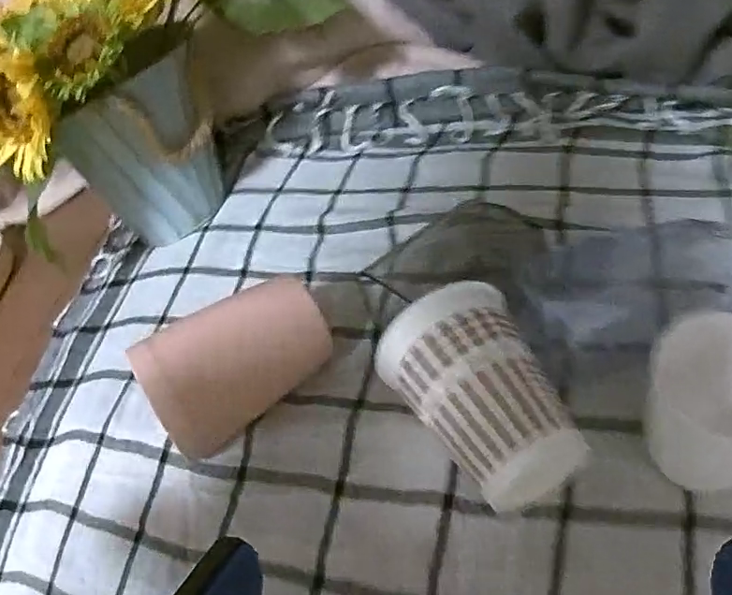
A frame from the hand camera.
Q1. Tell me the distance from the viewpoint to the spot at [305, 373]. In centimeters, please. Just the number.
A1. 32.1

Q2. Tell me the distance from the viewpoint to the spot at [312, 522]. In centimeters, please. Just the number.
A2. 27.3

Q3. Tell me the distance from the viewpoint to the spot at [472, 378]. In centimeters, please. Just the number.
A3. 24.0

Q4. Tell me the distance from the viewpoint to the spot at [119, 136]. In centimeters, please. Just the number.
A4. 40.3

Q5. Tell me the distance from the viewpoint to the spot at [111, 483]. In centimeters, please. Just the number.
A5. 32.6

Q6. Tell me the distance from the viewpoint to the spot at [196, 530]. In centimeters, please. Just the number.
A6. 28.8

